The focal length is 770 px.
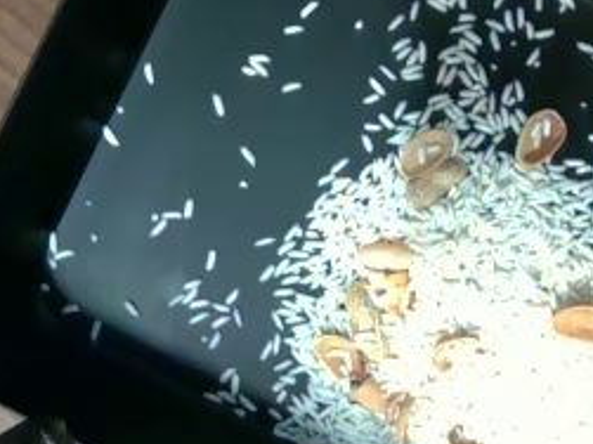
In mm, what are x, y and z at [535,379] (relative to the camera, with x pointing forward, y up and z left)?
(233, -49, -74)

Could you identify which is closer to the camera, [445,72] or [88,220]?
[445,72]

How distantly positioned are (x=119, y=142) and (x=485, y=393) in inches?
5.42

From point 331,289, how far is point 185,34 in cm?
9.1

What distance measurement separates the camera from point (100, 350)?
0.254m

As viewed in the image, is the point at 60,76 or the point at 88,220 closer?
the point at 60,76

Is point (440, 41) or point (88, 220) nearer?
point (440, 41)

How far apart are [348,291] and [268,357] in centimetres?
3.3

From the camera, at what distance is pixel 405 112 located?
0.766ft

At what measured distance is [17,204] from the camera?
9.38 inches

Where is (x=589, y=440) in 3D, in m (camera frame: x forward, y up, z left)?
(0.233, -0.069, -0.092)

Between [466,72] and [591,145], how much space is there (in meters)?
0.045

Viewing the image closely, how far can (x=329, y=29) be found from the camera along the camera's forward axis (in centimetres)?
23.5

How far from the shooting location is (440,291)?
0.235 metres

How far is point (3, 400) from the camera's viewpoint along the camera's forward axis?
21.9cm

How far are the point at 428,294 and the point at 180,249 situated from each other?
78 mm

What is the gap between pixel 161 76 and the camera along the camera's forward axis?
0.245 m

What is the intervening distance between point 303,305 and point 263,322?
0.014 m

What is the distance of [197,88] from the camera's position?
0.798ft

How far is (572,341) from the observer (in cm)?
23.0

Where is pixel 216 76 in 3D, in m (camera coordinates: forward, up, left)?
(0.242, 0.045, 0.024)
